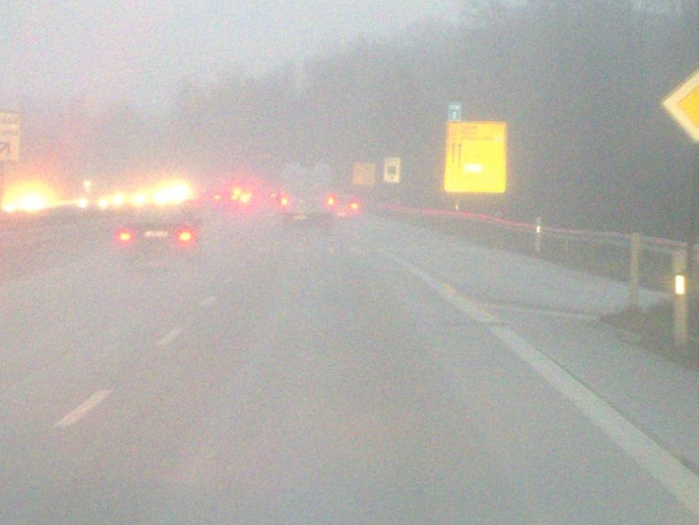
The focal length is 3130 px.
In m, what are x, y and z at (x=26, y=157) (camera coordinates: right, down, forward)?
(-6.97, -2.25, 67.57)

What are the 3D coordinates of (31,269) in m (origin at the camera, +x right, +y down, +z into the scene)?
(-6.85, 0.15, 67.65)

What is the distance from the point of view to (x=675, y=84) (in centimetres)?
3306

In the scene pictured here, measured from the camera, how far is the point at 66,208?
6762cm

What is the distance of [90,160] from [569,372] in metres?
35.5

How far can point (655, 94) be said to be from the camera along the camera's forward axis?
109ft

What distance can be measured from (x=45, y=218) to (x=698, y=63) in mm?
36059

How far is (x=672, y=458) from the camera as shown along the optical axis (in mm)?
33119

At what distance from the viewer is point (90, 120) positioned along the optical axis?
6773 centimetres

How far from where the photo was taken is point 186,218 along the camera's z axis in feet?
208

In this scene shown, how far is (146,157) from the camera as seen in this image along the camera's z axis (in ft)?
222

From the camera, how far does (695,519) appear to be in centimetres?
3318

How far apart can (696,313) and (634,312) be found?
0.66 metres

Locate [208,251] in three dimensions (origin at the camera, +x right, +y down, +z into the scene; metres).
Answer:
(-2.86, -0.23, 63.77)

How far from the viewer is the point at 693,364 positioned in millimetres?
33095

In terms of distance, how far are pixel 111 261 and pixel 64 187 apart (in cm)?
187

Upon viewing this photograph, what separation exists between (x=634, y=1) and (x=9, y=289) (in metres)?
36.0
